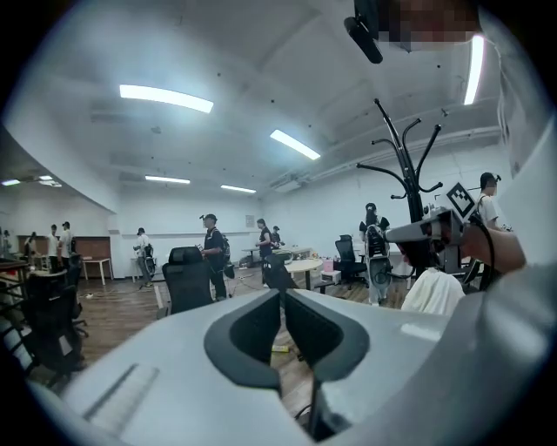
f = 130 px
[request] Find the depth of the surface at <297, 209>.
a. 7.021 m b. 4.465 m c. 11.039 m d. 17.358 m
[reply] b
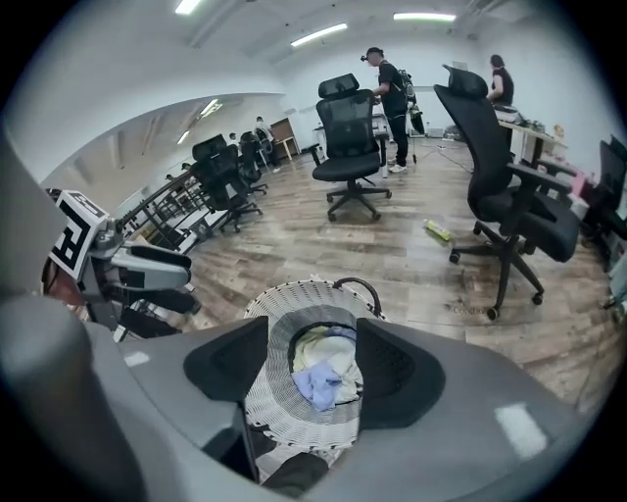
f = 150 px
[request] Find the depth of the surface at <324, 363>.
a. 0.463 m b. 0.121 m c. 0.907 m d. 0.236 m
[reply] a
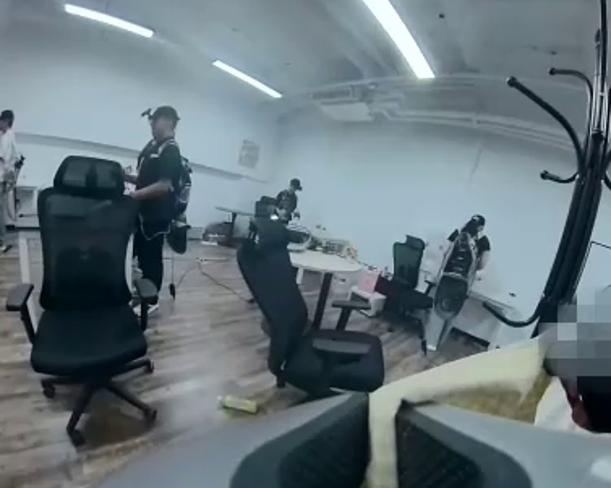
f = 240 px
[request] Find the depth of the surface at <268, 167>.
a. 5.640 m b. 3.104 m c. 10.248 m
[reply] a
